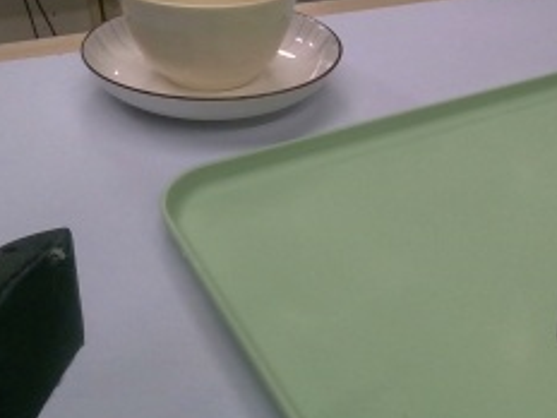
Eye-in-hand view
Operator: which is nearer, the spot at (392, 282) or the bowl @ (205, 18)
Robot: The spot at (392, 282)
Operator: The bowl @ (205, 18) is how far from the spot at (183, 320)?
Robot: Roughly 18.2 centimeters
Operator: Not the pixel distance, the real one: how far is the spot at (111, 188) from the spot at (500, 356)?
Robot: Roughly 20.7 centimeters
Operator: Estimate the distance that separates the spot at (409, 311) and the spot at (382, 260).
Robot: Roughly 3.1 centimeters
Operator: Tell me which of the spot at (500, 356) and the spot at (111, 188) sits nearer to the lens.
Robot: The spot at (500, 356)
